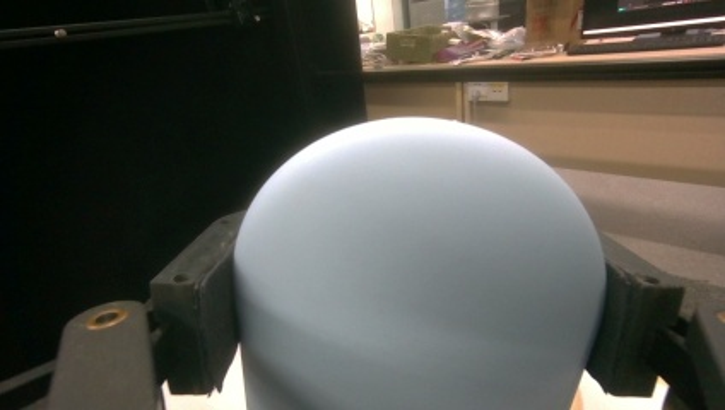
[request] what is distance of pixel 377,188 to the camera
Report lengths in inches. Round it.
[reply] 3 in.
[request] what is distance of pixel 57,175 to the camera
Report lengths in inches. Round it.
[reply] 40 in.
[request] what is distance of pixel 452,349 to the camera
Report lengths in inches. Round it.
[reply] 3 in.
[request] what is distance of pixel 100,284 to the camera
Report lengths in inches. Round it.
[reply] 45 in.
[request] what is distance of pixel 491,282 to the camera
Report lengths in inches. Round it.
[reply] 3 in.
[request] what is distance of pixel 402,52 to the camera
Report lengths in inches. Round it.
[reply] 69 in.
